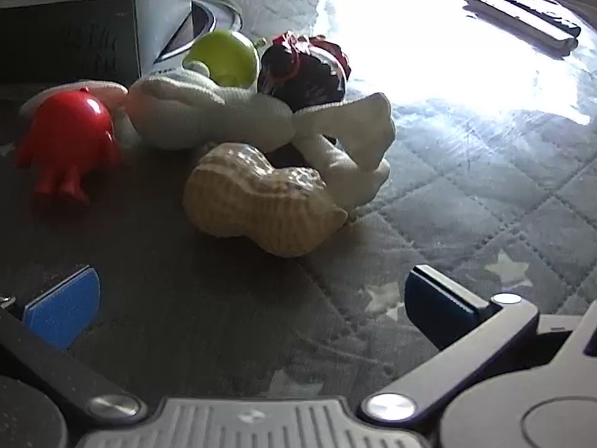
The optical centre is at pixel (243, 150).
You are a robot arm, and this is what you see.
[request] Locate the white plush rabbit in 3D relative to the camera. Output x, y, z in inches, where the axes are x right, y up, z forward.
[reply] (-0.5, 0.9, 9.8)
